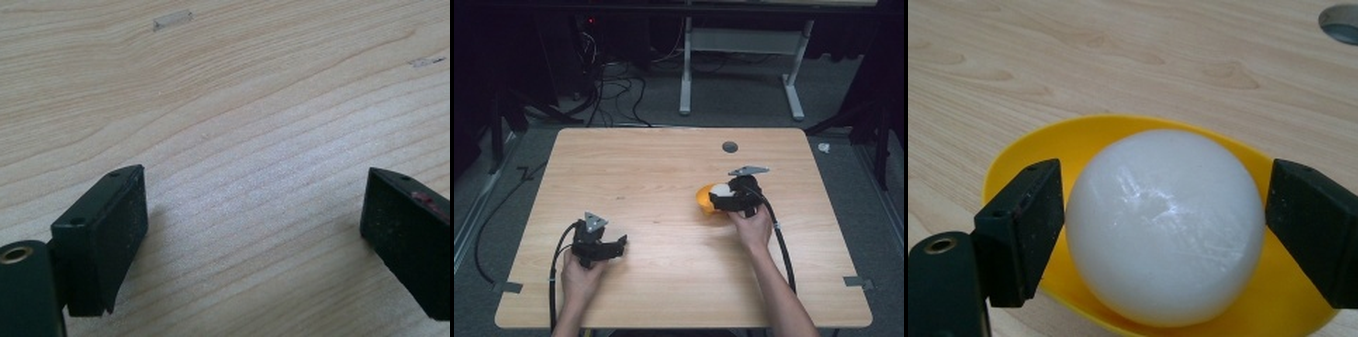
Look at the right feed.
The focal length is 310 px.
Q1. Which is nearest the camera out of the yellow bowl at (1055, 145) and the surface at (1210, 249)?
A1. the surface at (1210, 249)

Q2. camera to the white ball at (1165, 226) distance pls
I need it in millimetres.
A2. 71 mm

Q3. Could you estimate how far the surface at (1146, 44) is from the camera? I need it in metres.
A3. 0.232 m

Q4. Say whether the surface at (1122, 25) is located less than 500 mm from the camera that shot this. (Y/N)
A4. Y

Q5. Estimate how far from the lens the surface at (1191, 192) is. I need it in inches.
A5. 2.9 in

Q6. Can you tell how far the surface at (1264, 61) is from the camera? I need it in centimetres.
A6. 21.2 cm

